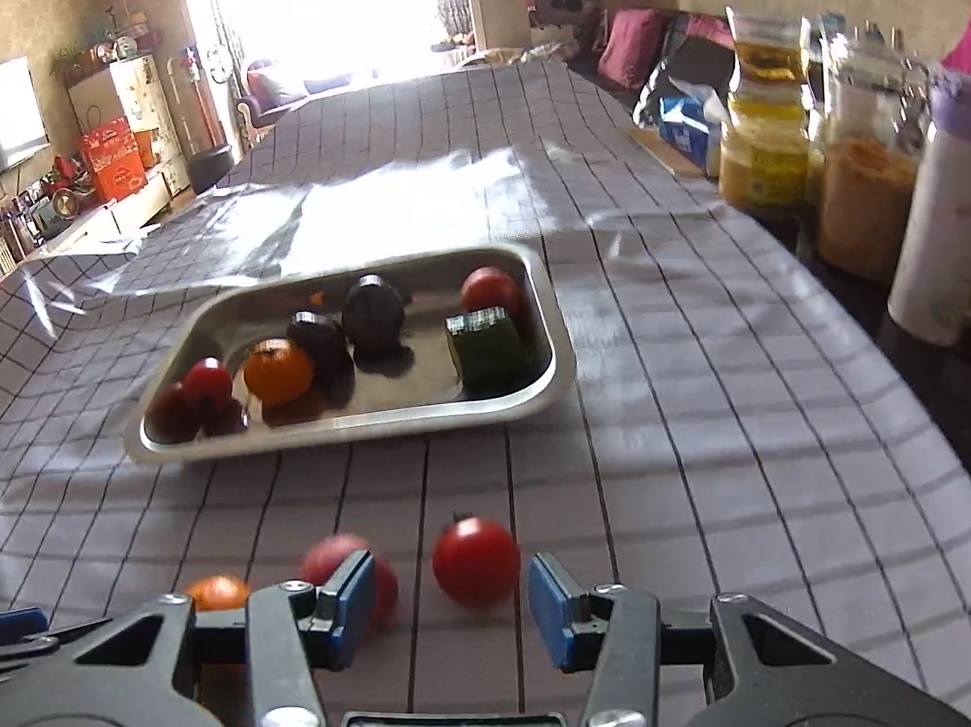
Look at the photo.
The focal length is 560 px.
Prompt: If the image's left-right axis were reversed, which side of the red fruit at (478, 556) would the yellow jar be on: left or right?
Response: left

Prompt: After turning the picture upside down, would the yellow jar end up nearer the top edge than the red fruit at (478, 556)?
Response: no

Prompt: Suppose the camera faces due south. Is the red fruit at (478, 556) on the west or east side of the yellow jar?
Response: east

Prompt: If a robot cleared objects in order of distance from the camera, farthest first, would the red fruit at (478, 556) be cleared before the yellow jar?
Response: no

